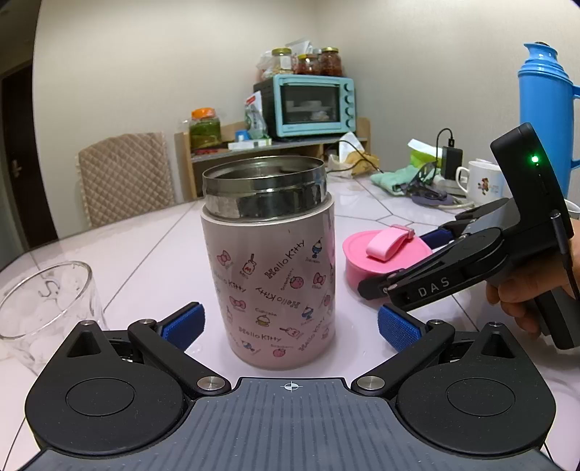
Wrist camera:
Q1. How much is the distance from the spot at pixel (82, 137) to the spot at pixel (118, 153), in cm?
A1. 25.8 centimetres

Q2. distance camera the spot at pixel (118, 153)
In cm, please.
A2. 93.6 centimetres

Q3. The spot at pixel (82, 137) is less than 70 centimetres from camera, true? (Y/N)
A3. N

